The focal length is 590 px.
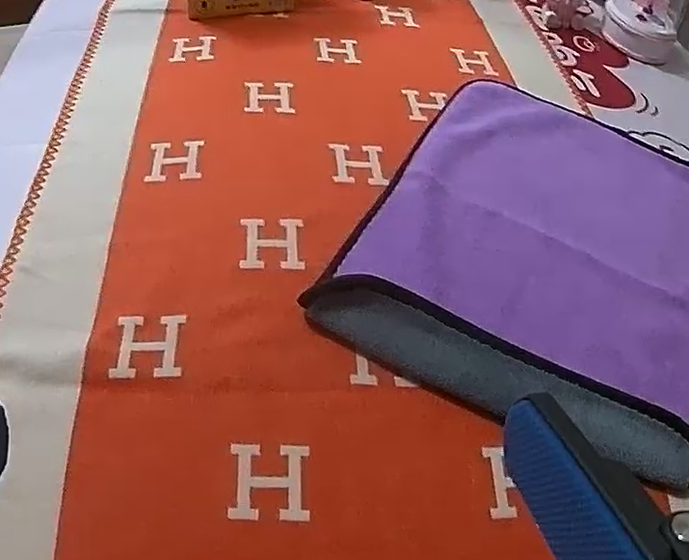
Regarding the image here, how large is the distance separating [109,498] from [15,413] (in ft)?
0.274

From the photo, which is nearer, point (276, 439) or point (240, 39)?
point (276, 439)

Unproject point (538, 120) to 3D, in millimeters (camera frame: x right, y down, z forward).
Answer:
(189, -147, 534)

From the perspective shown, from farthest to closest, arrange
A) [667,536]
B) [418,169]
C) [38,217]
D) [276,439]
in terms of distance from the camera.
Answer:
[418,169] → [38,217] → [276,439] → [667,536]

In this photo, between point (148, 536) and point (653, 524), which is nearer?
point (653, 524)

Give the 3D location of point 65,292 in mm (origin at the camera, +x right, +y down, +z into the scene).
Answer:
(-191, 11, 376)

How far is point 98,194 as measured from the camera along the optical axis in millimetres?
433

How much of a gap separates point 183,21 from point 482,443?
0.528 m

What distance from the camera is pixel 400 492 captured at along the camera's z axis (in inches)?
12.81

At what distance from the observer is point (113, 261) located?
397 mm

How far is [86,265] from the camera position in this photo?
0.392 metres

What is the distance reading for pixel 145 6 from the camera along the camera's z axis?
616mm

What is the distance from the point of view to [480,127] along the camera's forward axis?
516 mm

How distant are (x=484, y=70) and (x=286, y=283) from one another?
0.346 m

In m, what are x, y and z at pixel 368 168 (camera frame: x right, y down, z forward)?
(0.021, -0.090, 0.479)

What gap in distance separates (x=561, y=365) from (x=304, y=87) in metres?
0.340

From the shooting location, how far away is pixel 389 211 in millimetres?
443

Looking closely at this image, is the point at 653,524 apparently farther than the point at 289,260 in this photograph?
No

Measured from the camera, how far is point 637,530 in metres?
0.074

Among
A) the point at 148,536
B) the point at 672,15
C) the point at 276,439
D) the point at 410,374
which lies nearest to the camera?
the point at 148,536

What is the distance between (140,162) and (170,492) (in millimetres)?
274

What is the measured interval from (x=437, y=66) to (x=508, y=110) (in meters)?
0.095

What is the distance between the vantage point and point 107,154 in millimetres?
461
